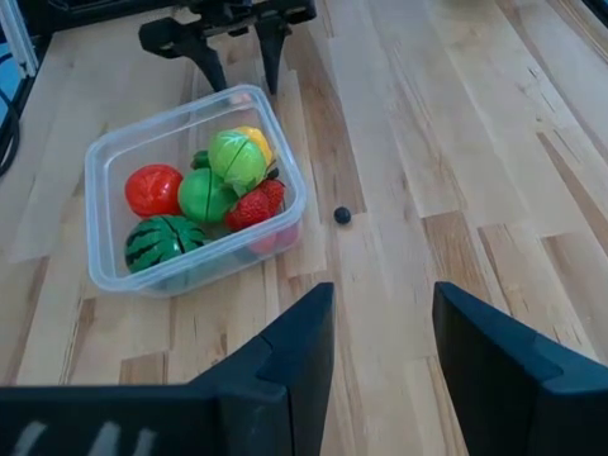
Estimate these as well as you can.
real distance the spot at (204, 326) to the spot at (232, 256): 2.6 inches
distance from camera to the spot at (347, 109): 18.2 inches
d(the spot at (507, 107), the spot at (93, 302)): 17.7 inches
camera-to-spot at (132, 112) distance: 21.2 inches
